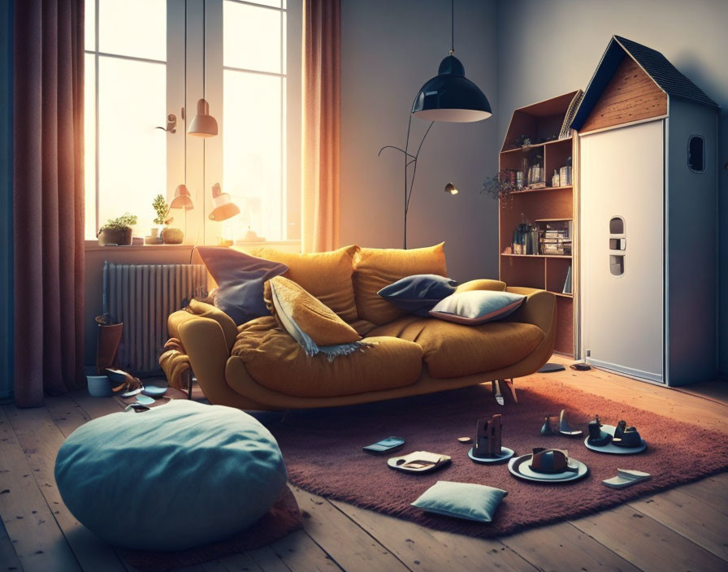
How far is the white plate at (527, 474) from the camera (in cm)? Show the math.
Endpoints: (507, 465), (588, 472)
Real size ≈ 29.4 cm
Size in pixels = sqrt((588 - 507)^2 + (472 - 465)^2) = 81 px
Focal length ≈ 630 px
Distance from the camera = focal length * real size / size in pixels = 630 * 29.4 / 81 = 228.7 cm
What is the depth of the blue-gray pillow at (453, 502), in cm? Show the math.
Endpoints: (411, 504), (506, 492)
Real size ≈ 30.2 cm
Size in pixels = sqrt((506 - 411)^2 + (504 - 492)^2) = 96 px
Distance from the camera = focal length * real size / size in pixels = 630 * 30.2 / 96 = 198.2 cm
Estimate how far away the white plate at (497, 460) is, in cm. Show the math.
Endpoints: (468, 456), (515, 454)
Real size ≈ 18.2 cm
Size in pixels = sqrt((515 - 468)^2 + (456 - 454)^2) = 47 px
Distance from the camera = focal length * real size / size in pixels = 630 * 18.2 / 47 = 244.0 cm
